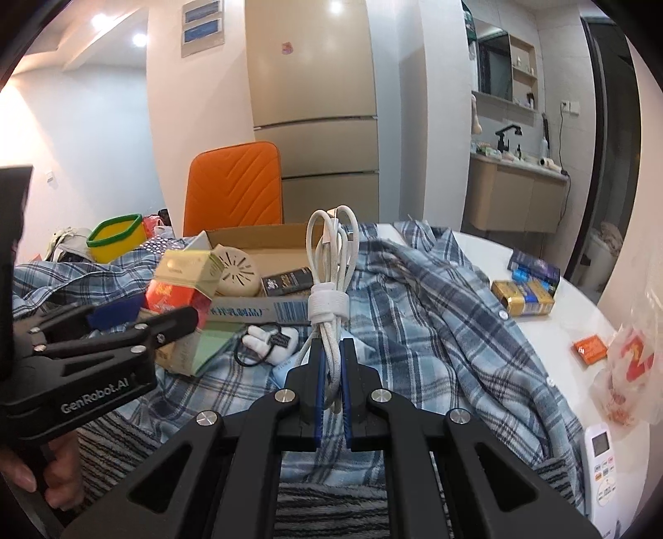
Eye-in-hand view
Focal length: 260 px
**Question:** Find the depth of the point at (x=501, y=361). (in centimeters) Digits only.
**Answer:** 18.2

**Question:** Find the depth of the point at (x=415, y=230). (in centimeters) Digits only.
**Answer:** 43.0

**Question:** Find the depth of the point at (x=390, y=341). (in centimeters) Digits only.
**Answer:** 22.6

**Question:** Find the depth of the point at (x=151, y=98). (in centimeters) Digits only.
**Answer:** 107.1

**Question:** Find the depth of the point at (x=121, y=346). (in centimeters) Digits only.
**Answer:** 8.4

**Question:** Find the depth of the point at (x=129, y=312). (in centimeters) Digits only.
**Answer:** 14.5

